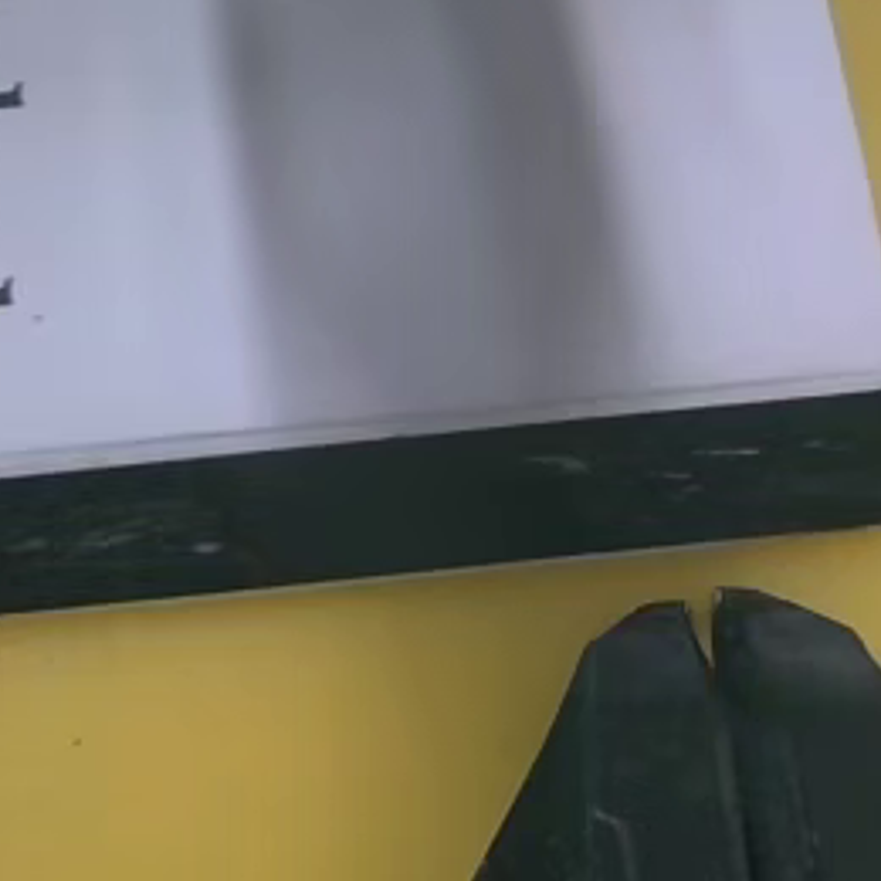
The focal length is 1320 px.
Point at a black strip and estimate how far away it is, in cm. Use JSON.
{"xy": [442, 503], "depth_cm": 10.1}
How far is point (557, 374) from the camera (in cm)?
10.1
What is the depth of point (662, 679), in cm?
8.4
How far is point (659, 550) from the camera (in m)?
0.102
